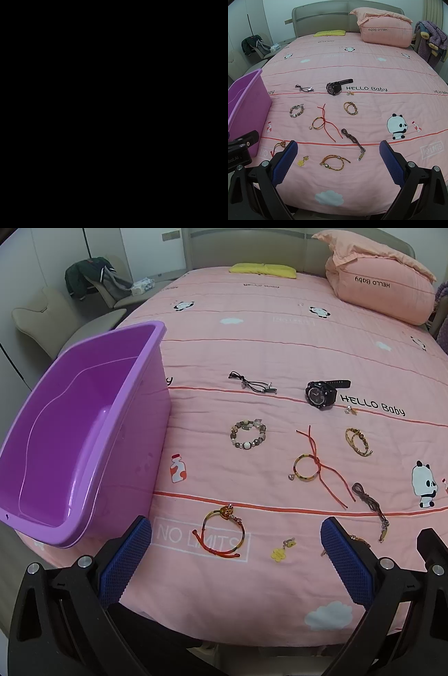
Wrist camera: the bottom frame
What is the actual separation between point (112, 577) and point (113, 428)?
150mm

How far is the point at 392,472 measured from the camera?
31.4cm

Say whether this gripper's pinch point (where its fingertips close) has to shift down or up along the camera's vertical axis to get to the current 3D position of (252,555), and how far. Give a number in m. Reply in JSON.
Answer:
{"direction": "down", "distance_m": 0.110}

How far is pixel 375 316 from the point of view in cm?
73.1

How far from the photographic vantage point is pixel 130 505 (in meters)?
0.25

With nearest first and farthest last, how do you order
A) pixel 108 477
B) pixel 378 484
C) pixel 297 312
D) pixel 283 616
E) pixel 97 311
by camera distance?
pixel 108 477 → pixel 283 616 → pixel 378 484 → pixel 297 312 → pixel 97 311

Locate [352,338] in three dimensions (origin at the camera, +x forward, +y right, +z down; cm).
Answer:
(57.7, 45.4, -41.8)

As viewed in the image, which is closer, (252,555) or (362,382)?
(252,555)

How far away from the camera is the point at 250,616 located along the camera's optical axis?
23.0cm

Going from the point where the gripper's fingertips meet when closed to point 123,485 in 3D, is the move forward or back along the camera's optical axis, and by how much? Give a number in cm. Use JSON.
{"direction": "forward", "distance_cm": 10.4}

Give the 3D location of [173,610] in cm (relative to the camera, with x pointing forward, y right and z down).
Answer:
(24.2, -8.0, 23.2)

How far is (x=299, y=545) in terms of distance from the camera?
0.27m

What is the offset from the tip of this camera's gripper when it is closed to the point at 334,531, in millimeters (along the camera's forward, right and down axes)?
(-39, 47, 1)

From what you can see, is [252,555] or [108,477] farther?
[252,555]

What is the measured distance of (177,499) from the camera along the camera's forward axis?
33.0 centimetres

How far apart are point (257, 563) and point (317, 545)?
0.300 ft

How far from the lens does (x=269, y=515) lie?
0.30m

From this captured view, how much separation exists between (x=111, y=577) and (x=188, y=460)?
0.998 feet

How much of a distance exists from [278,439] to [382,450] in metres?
0.23

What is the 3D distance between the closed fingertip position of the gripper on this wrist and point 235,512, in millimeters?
191

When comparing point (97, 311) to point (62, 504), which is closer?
point (62, 504)

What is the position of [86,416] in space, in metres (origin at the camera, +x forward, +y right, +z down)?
(0.408, -0.318, -0.082)

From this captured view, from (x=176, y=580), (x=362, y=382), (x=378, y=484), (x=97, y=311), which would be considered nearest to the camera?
(x=176, y=580)

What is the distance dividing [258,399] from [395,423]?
339mm

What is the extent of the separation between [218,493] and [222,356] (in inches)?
14.68

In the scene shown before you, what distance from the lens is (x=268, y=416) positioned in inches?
15.95

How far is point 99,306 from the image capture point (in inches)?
47.80
